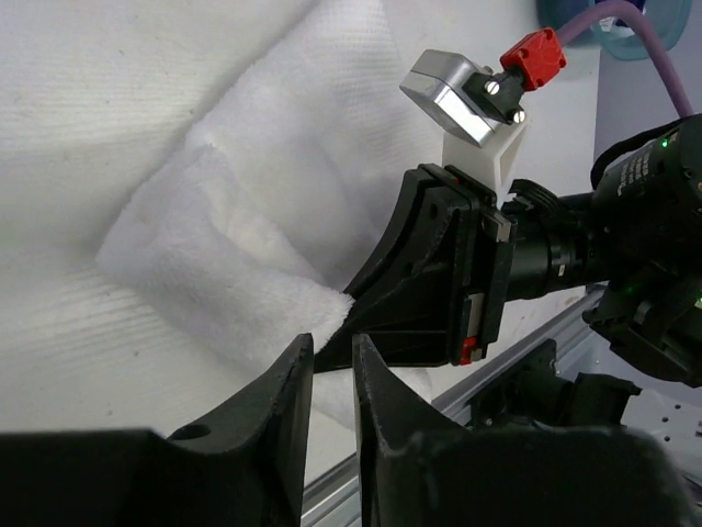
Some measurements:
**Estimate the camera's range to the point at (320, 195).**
Roughly 32.3 cm

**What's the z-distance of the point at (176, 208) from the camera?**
Roughly 21.6 cm

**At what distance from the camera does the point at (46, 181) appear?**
Roughly 21.2 cm

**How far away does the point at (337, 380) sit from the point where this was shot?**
Roughly 25.2 cm

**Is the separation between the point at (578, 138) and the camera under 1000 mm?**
Yes

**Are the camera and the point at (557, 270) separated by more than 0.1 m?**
Yes

